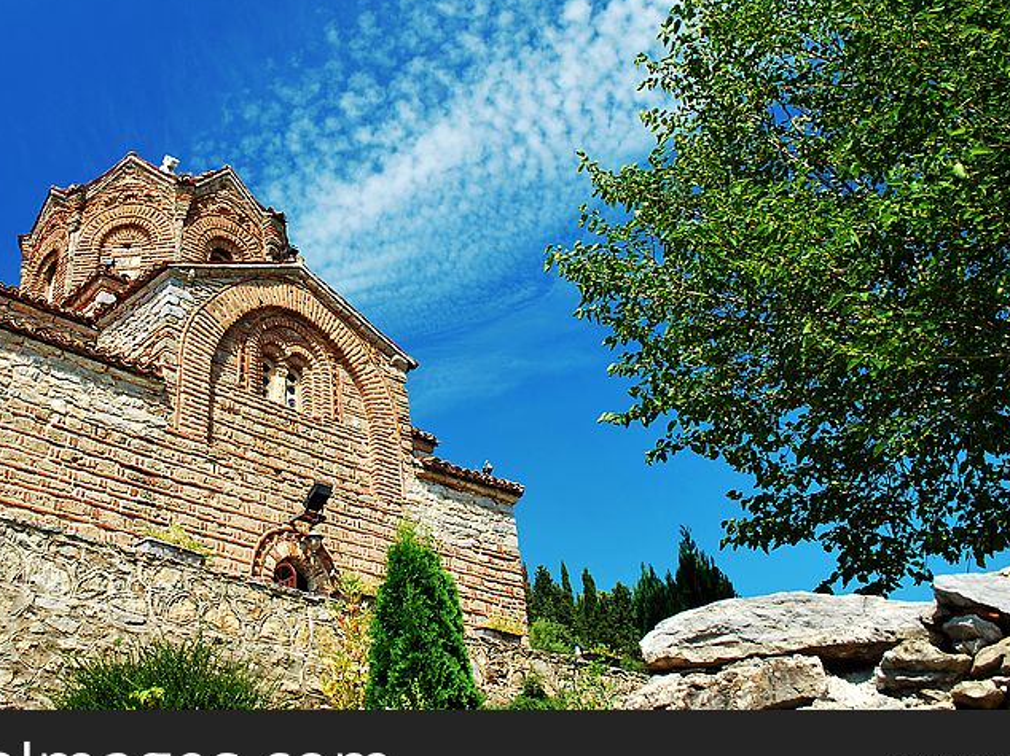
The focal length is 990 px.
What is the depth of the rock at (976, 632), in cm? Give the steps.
Edges: (942, 632), (1002, 632)
Physical size ≈ 34.7 cm
Size in the image = 1002 − 942 = 60 px
Distance = focal length × physical size / size in the image = 990 × 34.7 / 60 = 572.5 cm
